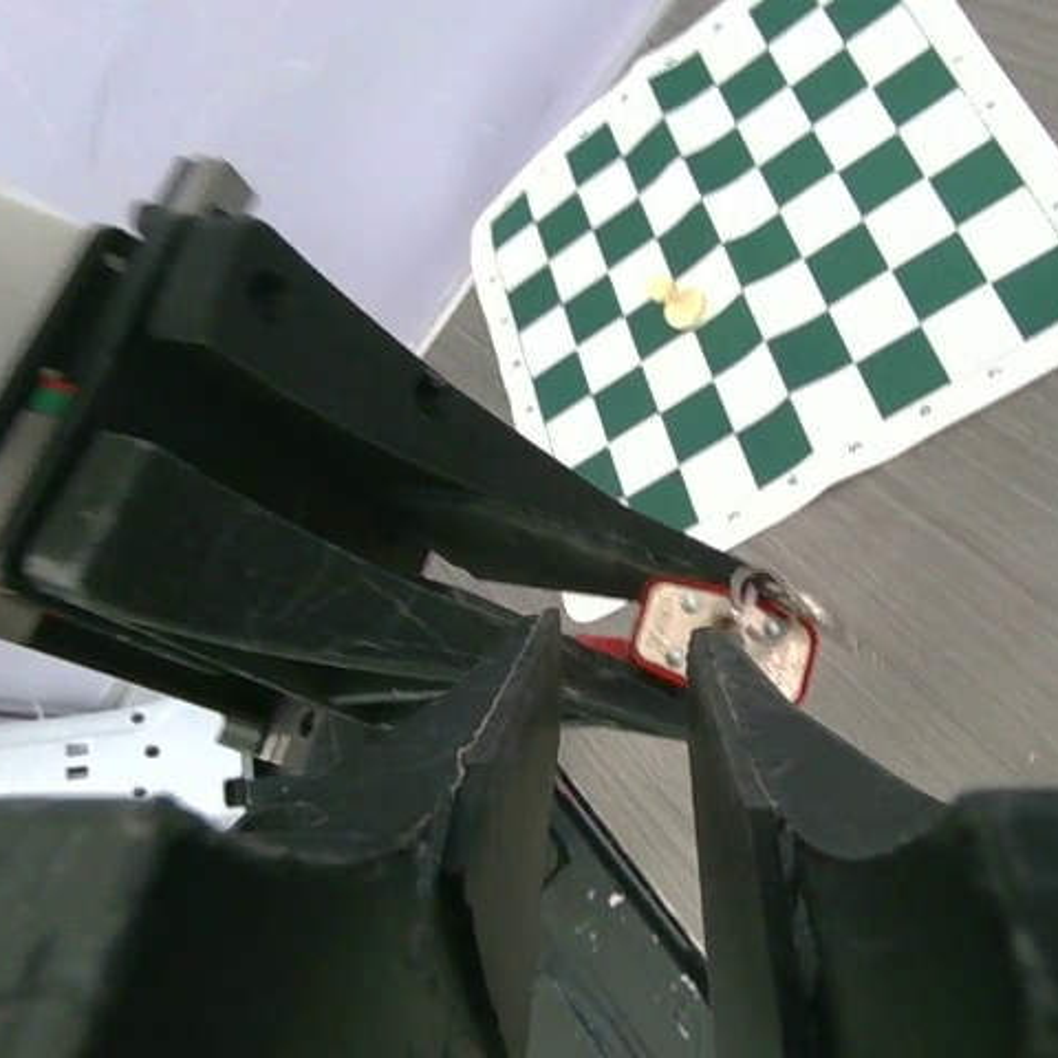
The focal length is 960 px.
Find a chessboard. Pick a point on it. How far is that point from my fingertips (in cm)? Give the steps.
Where the fingertips would meet: pixel (613, 640), depth ≈ 14.9 cm
Chessboard: pixel (801, 252), depth ≈ 52.1 cm
Ahead = object depth - fingertip depth = 52.1 - 14.9 = 37.2 cm
Right of the fingertips ≈ 9.5 cm
Down from the fingertips ≈ -17.0 cm
Distance = √(ahead² + right² + down²) = √(37.2² + 9.5² + (-17.0)²) = 42.0 cm
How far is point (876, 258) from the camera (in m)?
0.495
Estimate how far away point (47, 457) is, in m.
0.125
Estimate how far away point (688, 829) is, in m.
0.473
